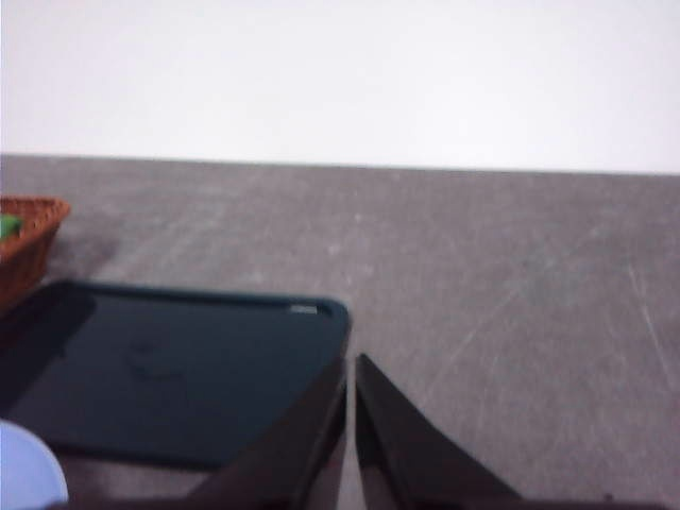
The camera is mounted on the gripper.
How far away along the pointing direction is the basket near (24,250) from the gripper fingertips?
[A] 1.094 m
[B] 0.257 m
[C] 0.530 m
[B] 0.257 m

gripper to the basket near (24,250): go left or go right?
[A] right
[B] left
[B] left

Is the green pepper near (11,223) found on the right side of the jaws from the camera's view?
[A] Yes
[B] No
[B] No

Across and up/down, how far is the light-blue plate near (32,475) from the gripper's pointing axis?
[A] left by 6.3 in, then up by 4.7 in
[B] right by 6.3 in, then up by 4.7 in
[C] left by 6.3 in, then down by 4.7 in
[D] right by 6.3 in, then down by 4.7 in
[C] left by 6.3 in, then down by 4.7 in

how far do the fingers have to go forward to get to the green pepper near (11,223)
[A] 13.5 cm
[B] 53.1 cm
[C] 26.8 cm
[C] 26.8 cm

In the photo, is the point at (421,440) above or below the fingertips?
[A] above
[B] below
[B] below

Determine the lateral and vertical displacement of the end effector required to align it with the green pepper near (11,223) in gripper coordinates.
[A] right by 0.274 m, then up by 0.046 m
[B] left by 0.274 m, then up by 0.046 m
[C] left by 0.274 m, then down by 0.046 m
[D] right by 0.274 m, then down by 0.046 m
[C] left by 0.274 m, then down by 0.046 m

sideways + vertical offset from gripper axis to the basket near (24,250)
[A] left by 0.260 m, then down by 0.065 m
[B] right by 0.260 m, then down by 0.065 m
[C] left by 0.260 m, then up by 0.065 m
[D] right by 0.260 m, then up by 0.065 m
[A] left by 0.260 m, then down by 0.065 m

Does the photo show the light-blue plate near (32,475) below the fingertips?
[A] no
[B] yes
[B] yes

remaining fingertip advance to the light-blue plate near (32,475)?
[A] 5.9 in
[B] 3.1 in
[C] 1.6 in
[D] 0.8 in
[B] 3.1 in

